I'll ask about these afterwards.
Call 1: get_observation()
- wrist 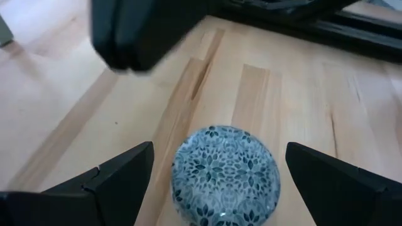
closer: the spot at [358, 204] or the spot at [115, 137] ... spot at [358, 204]
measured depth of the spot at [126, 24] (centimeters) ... 4
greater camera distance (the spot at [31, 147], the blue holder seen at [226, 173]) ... spot at [31, 147]
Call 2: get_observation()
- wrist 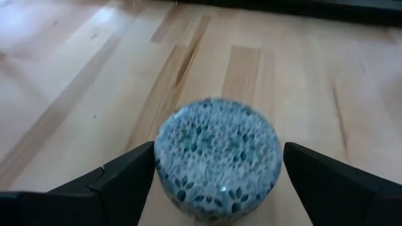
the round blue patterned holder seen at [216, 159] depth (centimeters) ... 9
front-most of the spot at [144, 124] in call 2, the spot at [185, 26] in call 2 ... spot at [144, 124] in call 2
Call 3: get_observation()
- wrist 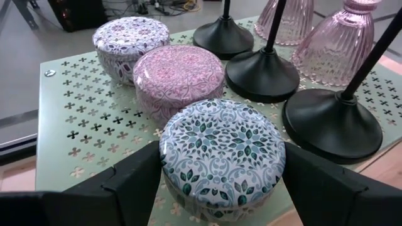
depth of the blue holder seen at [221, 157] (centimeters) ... 9
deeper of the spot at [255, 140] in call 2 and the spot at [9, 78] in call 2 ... spot at [9, 78] in call 2
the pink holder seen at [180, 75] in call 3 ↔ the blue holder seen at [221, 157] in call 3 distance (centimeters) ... 7
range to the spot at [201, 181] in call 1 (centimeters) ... 11
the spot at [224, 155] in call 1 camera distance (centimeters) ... 12
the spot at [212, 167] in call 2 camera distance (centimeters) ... 9
